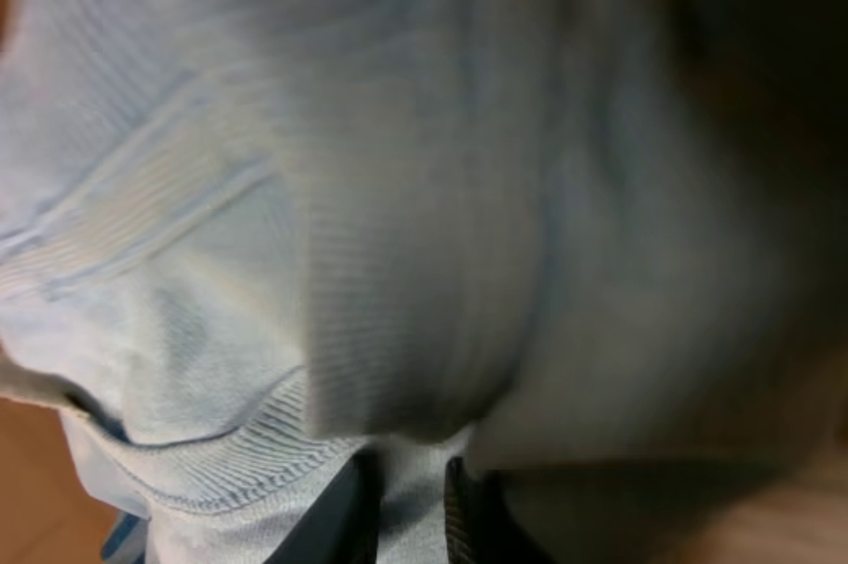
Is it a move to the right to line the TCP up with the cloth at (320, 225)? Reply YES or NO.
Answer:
NO
